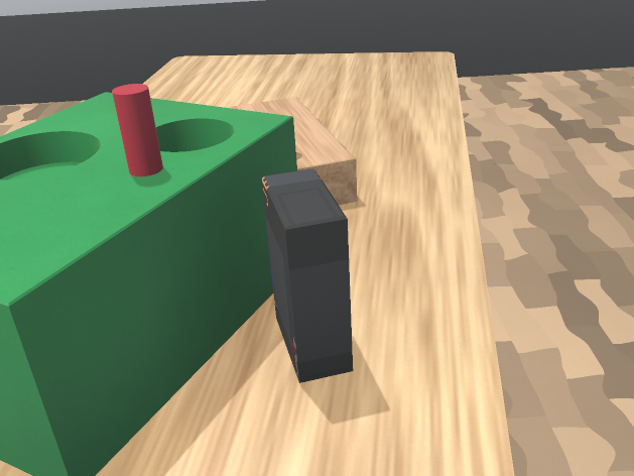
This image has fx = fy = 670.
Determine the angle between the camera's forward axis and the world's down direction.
60 degrees
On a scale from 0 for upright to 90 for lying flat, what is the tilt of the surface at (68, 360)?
0 degrees
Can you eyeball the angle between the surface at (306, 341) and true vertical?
0 degrees
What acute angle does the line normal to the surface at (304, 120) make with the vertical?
0 degrees
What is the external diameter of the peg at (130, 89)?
1 cm
